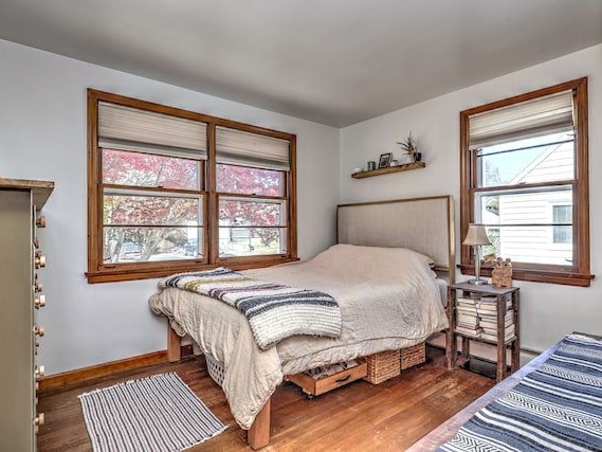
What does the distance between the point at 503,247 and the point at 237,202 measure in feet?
8.26

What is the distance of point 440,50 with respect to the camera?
7.94 feet

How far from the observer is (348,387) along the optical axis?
2456 millimetres

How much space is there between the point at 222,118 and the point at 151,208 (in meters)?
1.10

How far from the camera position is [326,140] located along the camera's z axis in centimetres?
427

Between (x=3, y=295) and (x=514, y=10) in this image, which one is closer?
(x=3, y=295)

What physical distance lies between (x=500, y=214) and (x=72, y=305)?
3.52 m

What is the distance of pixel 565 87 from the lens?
97.0 inches

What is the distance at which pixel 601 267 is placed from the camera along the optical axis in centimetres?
230

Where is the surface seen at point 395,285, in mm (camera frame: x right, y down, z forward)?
(741, 465, 2688)

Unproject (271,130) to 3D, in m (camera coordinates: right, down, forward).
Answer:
(-0.32, -1.03, 3.76)

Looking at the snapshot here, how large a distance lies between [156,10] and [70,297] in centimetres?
209

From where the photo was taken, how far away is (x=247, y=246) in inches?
144

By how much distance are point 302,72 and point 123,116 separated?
4.94 ft

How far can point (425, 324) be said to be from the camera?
268 centimetres

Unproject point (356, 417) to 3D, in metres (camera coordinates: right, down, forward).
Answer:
(0.33, 1.15, 2.07)

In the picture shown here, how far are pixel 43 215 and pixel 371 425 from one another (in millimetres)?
2643

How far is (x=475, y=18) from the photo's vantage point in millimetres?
2041

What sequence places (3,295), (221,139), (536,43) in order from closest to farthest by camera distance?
(3,295), (536,43), (221,139)

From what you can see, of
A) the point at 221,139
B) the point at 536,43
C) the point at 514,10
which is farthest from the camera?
the point at 221,139

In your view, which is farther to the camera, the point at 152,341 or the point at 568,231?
the point at 152,341

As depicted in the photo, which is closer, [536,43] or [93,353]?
[536,43]

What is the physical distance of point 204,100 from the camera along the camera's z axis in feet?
10.9
